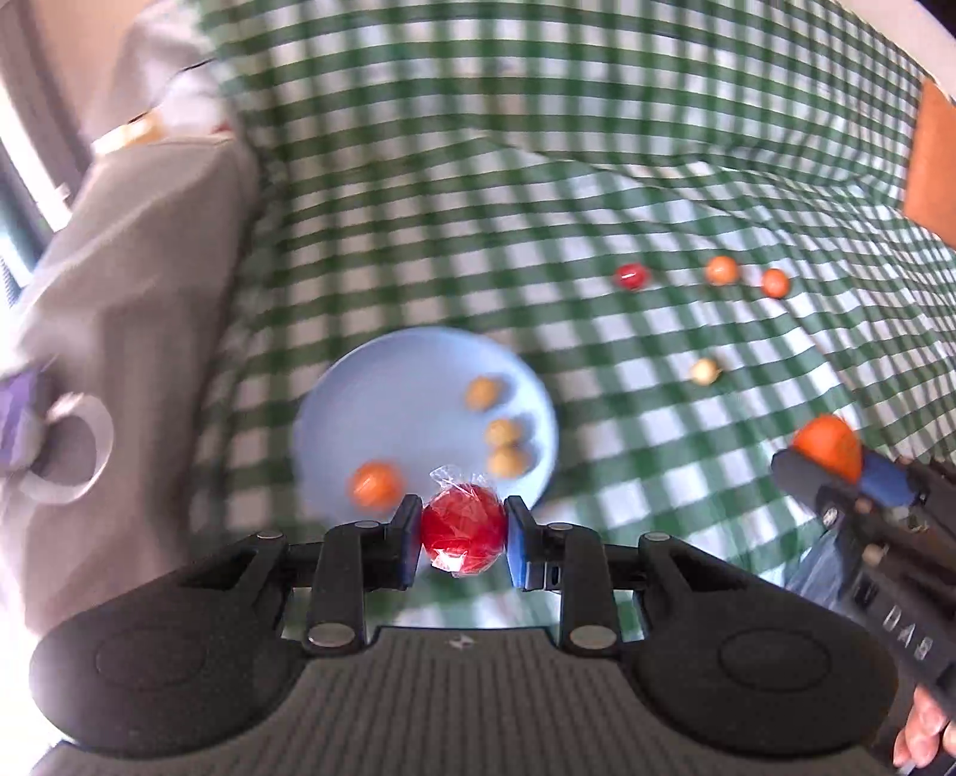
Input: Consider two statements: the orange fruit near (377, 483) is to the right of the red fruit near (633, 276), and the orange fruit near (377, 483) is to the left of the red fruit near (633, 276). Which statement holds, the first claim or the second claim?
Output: the second claim
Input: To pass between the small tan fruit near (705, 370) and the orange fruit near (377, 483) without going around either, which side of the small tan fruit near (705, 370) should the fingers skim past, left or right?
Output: left
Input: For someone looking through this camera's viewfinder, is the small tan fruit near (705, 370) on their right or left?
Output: right
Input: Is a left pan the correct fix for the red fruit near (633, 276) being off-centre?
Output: no
